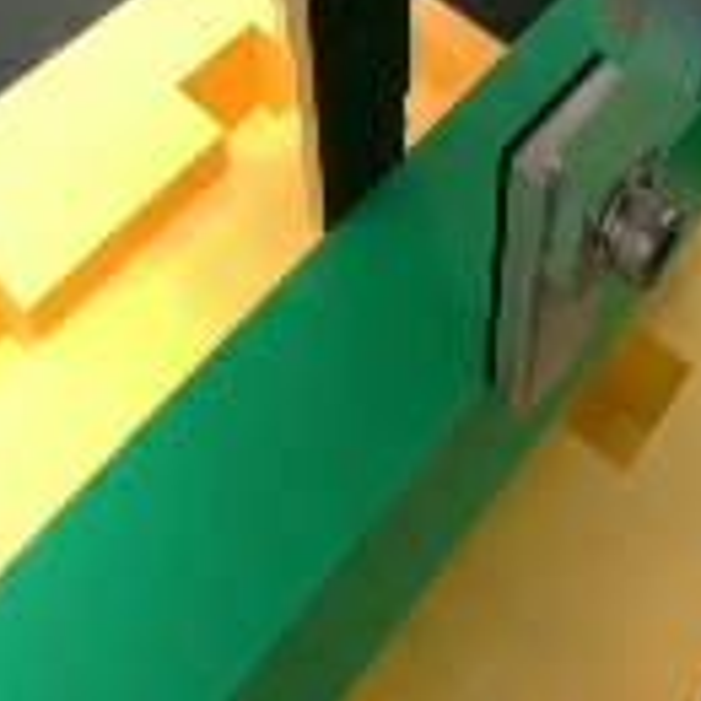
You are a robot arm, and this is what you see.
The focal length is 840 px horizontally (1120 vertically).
Q1. Which lies at a shorter distance from the camera: the point at (601, 488) or the point at (520, 218)?
A1. the point at (520, 218)

Q2. Check whether the bar seen at (207, 649) lies at a greater depth than the board seen at (638, 622). Write 1 for yes and 0 for no.
A2. 0

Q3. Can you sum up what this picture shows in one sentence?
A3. It is a close-up of a green bar running diagonally across yellow block-like pieces, with a metal bracket and a round metal fastener attached near the right side.

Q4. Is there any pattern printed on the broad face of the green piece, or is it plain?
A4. It looks plain and smooth, with no printed pattern visible.

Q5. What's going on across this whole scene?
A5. A thick green bar crosses the view diagonally from the lower left to the upper right, with yellow surfaces on both sides of it. A greyish metal plate with a round fastener sits against the bar at the right, and a dark upright strip stands behind it near the top. The yellow areas have angular steps and squarish recesses, and the upper left is brightly lit.

Q6. The point at (638, 88) — depth?
A6. approx. 4.3 inches

